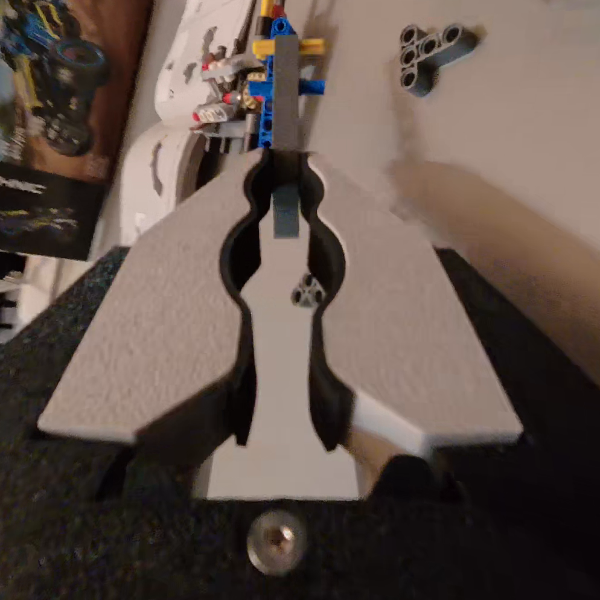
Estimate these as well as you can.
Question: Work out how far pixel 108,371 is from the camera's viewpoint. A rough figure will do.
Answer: 7 cm.

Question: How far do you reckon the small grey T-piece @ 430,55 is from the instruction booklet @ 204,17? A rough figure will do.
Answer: 21 cm.

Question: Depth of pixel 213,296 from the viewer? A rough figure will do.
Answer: 9 cm.

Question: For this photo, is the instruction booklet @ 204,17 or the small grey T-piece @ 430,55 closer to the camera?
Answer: The small grey T-piece.

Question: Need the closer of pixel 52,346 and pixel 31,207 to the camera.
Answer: Pixel 52,346.

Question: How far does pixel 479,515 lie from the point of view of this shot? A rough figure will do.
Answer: 6 cm.

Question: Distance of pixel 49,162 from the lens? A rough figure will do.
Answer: 37 cm.

